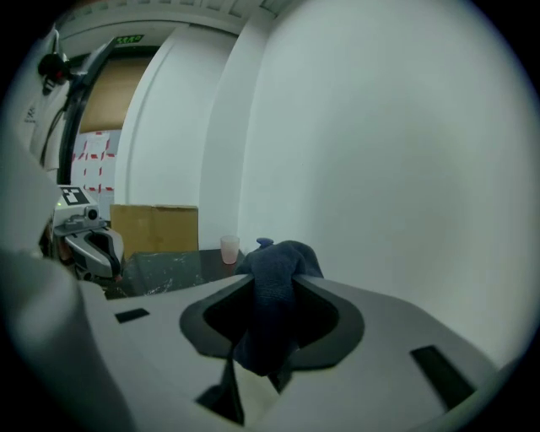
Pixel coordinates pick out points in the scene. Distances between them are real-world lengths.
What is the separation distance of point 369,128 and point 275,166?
27.6cm

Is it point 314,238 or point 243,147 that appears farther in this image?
point 243,147

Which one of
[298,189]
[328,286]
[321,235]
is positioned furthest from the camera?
[298,189]

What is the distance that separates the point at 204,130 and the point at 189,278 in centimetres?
91.1

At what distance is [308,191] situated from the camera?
0.904 feet

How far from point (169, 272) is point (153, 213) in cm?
56.0

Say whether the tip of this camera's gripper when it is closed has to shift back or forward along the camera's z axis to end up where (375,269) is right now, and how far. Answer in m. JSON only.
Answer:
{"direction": "forward", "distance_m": 0.042}

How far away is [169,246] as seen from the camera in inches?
29.80

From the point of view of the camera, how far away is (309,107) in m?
0.263

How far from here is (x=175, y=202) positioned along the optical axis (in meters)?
0.768

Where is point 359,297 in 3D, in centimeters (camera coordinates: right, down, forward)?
(5.0, 4.8, 5.6)

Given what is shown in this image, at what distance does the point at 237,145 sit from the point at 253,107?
23.3 centimetres

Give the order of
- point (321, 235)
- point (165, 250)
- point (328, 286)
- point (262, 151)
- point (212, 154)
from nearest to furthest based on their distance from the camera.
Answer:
point (328, 286), point (321, 235), point (262, 151), point (212, 154), point (165, 250)

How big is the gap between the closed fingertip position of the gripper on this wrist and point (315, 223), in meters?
0.182

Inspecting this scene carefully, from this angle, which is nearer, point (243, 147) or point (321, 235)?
point (321, 235)

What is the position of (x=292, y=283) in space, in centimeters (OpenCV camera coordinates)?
(1.7, 5.8, 9.5)

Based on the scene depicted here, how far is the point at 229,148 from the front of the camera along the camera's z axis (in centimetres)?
58.4

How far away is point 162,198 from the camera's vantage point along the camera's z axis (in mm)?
721

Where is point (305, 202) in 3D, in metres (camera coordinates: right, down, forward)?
(0.077, -0.023, 0.284)

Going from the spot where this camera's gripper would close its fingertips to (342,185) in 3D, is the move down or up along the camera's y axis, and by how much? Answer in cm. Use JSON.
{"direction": "up", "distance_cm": 10.0}

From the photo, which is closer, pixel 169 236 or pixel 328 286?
pixel 328 286

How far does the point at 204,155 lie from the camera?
53.5cm

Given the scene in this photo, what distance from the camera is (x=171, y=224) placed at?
0.750 metres

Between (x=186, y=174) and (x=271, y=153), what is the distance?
686 millimetres

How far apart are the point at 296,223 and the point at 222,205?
1.453 ft

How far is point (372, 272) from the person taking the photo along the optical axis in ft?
0.499

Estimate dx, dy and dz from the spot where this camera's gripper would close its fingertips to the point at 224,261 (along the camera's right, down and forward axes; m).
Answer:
(-0.188, 0.151, 0.387)
